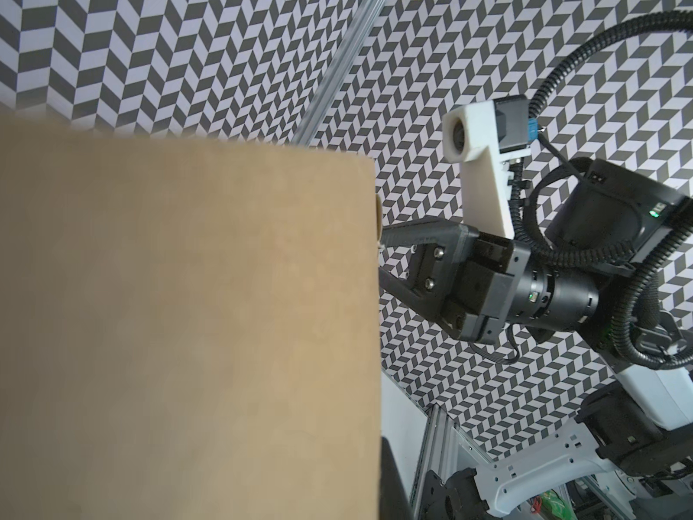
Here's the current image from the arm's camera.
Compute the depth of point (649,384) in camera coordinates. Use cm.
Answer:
26.5
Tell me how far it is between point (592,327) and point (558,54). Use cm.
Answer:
57.0
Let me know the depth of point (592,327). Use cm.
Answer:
22.5
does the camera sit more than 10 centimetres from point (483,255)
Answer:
Yep
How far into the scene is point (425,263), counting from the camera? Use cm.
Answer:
20.7
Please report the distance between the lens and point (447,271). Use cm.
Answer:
20.0
